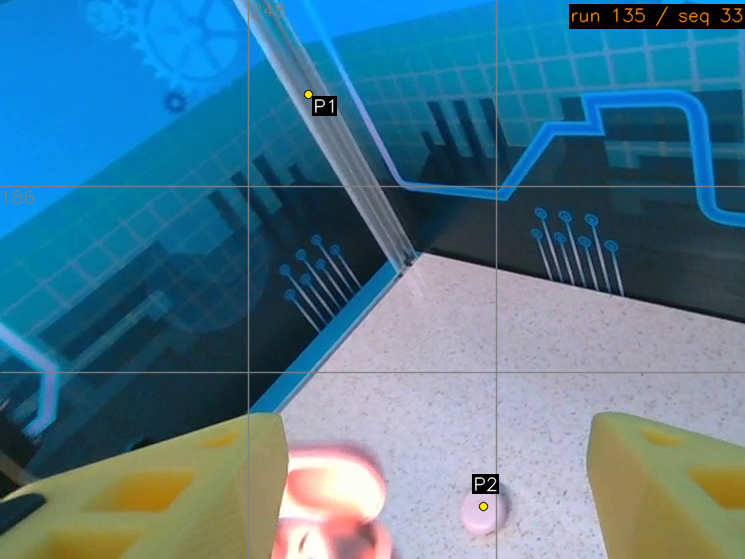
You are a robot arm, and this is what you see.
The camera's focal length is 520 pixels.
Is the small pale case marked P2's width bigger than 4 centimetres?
Yes
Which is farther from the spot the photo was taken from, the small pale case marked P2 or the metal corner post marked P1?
The metal corner post
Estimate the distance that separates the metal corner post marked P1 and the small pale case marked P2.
61.9 centimetres
